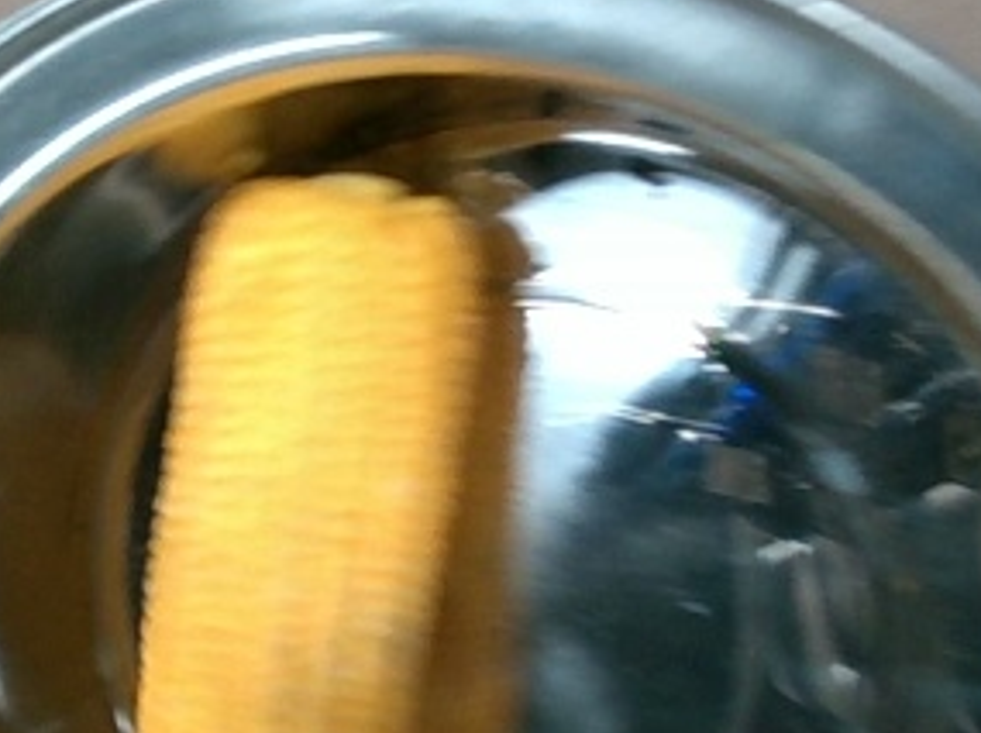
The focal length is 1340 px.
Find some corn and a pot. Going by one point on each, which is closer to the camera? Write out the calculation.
Corn: pixel (297, 648), depth ≈ 21.9 cm
Pot: pixel (968, 197), depth ≈ 16.3 cm
Comparison: 16.3 < 21.9
Closer: pot
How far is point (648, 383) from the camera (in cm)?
26.6
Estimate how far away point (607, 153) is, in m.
0.26
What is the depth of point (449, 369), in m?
0.22
